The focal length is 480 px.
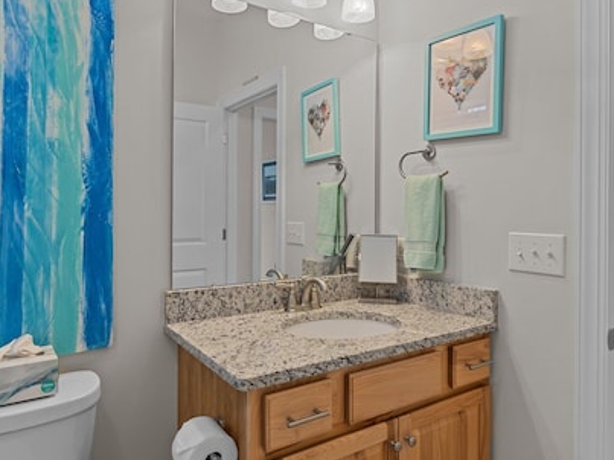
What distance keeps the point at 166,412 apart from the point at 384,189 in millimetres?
1164

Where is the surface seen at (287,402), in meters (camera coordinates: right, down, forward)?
(-0.05, 0.40, 1.13)

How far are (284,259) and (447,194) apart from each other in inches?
25.0

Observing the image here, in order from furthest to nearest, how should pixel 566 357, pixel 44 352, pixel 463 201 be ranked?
1. pixel 463 201
2. pixel 566 357
3. pixel 44 352

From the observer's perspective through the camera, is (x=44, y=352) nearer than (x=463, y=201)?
Yes

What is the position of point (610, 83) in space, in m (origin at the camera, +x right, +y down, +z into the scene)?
(0.82, -0.40, 1.31)

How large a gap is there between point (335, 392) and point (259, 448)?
0.23m

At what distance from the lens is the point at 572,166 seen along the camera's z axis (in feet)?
4.55

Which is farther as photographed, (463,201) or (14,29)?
(463,201)

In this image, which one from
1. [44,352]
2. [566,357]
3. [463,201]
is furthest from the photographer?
[463,201]

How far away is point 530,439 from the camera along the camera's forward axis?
4.97 ft

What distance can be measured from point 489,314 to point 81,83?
142 centimetres

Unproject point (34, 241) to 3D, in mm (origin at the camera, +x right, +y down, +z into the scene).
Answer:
(-726, 29, 1257)

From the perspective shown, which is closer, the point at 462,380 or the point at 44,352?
the point at 44,352

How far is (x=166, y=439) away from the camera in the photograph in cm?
150

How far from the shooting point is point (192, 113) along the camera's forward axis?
1505mm

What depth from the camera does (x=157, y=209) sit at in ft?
4.79

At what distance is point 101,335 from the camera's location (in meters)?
1.36

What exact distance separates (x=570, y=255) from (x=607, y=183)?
0.72ft

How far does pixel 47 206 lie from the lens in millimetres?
1272

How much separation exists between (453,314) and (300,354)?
711 millimetres

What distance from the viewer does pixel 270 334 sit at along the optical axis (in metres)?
1.41

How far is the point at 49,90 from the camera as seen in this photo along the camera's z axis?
1.26m
